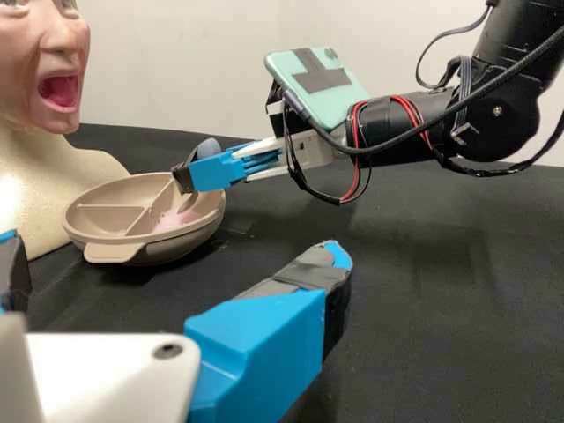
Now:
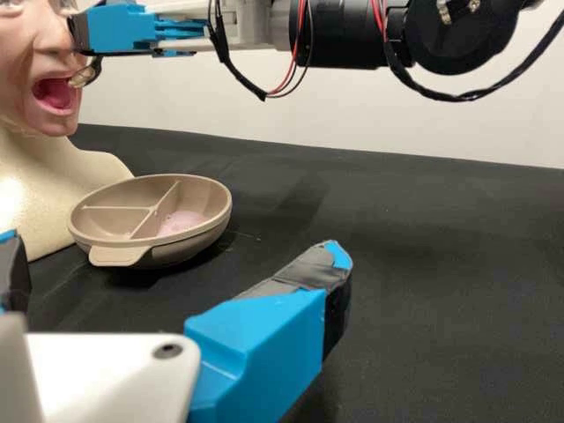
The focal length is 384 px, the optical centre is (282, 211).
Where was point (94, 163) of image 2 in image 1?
[90, 162]
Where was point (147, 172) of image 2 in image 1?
[142, 170]
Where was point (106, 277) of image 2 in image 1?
[101, 273]
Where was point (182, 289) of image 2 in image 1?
[177, 285]
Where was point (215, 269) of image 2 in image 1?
[209, 265]
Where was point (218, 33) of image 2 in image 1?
moved
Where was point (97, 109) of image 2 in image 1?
[91, 108]
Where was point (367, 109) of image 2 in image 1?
hidden
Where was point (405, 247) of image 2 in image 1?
[396, 243]
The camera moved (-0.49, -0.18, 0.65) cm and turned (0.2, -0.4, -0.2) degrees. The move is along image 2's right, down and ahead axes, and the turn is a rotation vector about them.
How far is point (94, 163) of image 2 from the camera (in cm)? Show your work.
Match in image 1: (90, 162)
Lens distortion: small
With the camera's turn undone = (90, 162) rotated by (-0.2, 0.4, 0.2) degrees = (94, 163)
Parallax in x = 94 - 94 = 0 px, too small to triangulate
Estimated depth: about 51.2 cm
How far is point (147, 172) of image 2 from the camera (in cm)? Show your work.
Match in image 1: (142, 170)
Lens distortion: small
With the camera's turn undone = (142, 170) rotated by (-0.2, 0.4, 0.2) degrees = (145, 171)
Parallax in x = 145 - 147 = -2 px, too small to triangulate
Estimated depth: about 62.9 cm
